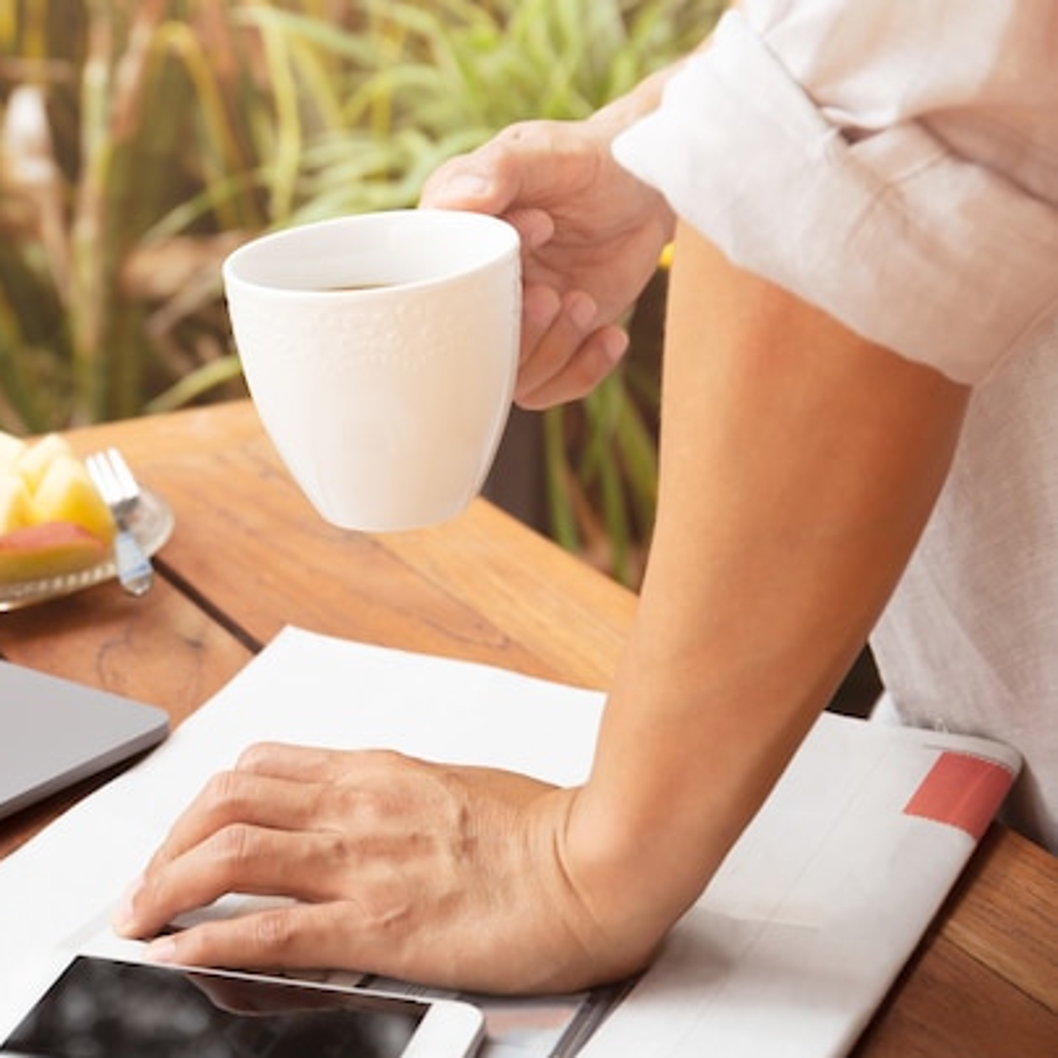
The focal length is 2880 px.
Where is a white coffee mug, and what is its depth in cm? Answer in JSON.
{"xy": [382, 359], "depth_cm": 98.6}
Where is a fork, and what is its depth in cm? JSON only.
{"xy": [121, 510], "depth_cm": 137.7}
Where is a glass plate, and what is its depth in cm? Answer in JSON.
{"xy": [6, 594], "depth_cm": 129.4}
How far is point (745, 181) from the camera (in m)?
0.891
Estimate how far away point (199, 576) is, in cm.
134.0
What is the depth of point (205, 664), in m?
1.244
